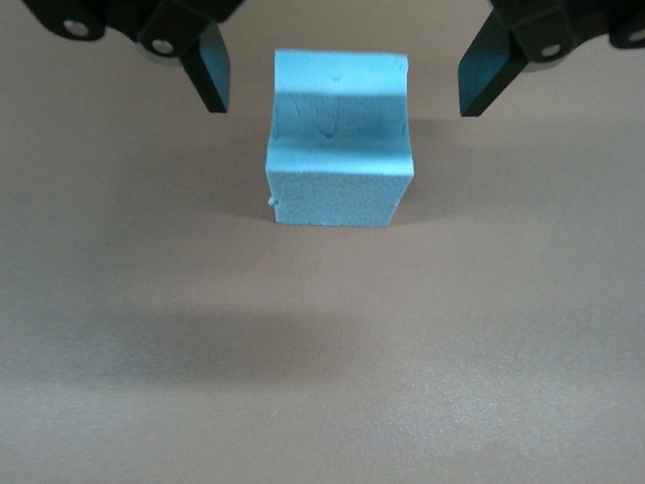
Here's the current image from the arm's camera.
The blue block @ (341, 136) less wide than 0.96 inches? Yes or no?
No.
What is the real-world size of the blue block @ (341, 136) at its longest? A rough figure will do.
3 inches.
